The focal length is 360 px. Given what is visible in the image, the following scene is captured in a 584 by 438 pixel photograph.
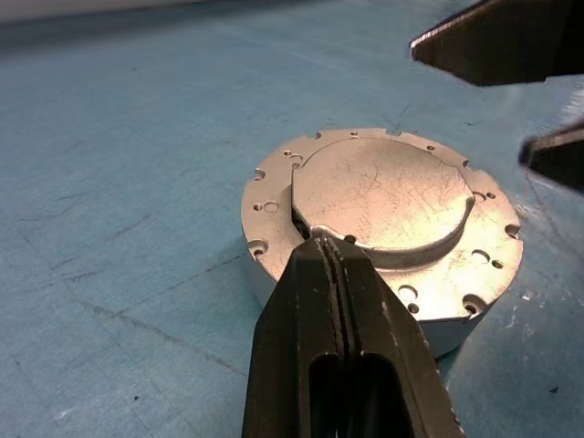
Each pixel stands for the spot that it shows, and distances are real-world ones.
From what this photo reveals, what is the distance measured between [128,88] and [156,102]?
0.042 metres

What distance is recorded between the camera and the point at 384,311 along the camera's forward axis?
67 millimetres

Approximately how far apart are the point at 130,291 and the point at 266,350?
0.312 feet

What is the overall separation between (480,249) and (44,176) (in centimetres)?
21.2

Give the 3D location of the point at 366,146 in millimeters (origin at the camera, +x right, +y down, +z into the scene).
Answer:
(29, -30, 140)

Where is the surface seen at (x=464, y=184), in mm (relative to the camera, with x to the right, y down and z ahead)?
(61, -13, 124)

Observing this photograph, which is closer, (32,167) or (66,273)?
(66,273)

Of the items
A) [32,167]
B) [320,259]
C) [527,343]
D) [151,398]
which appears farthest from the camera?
[32,167]

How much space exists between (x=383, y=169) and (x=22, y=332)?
0.139 meters

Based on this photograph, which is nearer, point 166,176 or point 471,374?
point 471,374

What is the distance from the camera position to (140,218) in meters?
0.169

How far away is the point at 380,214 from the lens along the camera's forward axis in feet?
0.375

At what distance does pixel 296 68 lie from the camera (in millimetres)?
336

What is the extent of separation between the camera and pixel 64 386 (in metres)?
0.110

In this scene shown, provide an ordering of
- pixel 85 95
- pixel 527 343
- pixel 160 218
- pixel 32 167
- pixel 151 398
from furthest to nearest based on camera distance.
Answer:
pixel 85 95
pixel 32 167
pixel 160 218
pixel 527 343
pixel 151 398

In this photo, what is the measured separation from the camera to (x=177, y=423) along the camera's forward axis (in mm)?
105

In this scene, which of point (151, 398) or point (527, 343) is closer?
point (151, 398)

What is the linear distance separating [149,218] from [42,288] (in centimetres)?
5.2

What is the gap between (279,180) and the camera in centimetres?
13.8

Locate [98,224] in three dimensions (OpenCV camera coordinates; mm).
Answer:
(-90, 1, 165)

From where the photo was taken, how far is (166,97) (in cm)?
27.7

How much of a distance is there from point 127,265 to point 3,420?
62mm

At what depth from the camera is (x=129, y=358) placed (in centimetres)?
11.8
